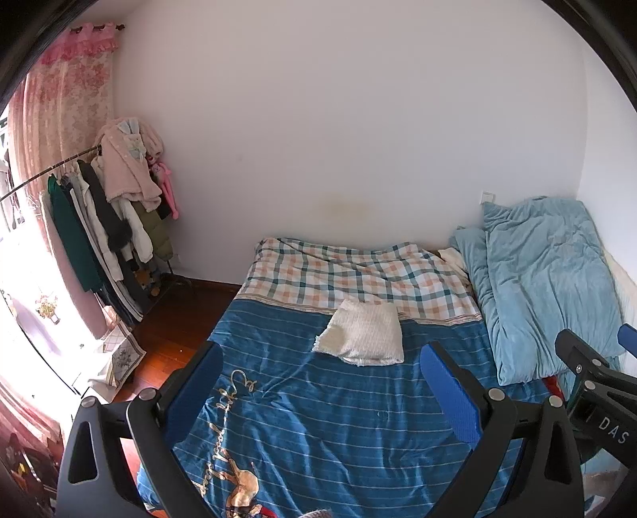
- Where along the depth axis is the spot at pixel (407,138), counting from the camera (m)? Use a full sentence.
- The distance from the camera to the spot at pixel (407,138) is 1.010 meters.
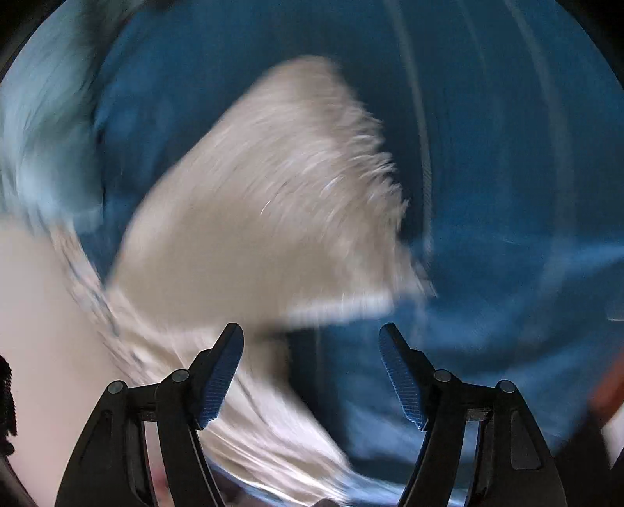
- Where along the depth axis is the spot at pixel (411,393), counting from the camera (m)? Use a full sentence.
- The distance from the camera to the spot at pixel (411,393) is 0.070 meters.
